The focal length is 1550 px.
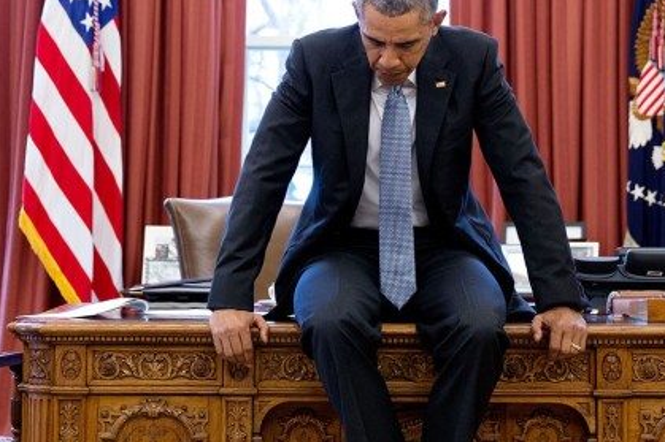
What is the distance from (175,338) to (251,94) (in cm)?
327

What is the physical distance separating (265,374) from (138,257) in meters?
2.88

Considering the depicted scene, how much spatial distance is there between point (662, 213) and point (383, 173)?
2.68 meters

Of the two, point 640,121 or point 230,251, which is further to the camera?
point 640,121

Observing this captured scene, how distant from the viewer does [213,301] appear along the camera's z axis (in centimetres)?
328

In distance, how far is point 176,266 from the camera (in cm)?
561

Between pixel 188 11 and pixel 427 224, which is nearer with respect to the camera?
pixel 427 224

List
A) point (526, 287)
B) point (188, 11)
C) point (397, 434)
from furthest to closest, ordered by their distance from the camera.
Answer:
point (188, 11) > point (526, 287) > point (397, 434)

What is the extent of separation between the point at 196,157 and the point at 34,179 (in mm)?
698

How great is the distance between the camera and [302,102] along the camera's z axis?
136 inches

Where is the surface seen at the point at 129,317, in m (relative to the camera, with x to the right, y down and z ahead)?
(-0.45, 0.22, 3.49)

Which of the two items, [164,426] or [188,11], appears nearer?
[164,426]

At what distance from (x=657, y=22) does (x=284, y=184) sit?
2803mm

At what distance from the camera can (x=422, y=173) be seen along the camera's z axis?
11.1ft

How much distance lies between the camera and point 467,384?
123 inches

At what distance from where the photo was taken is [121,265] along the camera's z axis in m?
5.97

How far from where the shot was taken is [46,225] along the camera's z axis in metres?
5.63

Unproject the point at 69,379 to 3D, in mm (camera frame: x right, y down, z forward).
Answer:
(-558, 335, 3317)

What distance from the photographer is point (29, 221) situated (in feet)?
18.5

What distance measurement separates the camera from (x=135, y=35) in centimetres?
606

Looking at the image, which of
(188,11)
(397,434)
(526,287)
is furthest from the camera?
(188,11)

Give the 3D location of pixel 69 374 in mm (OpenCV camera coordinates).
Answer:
(-559, 325, 3319)

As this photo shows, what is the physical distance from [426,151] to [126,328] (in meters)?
0.75
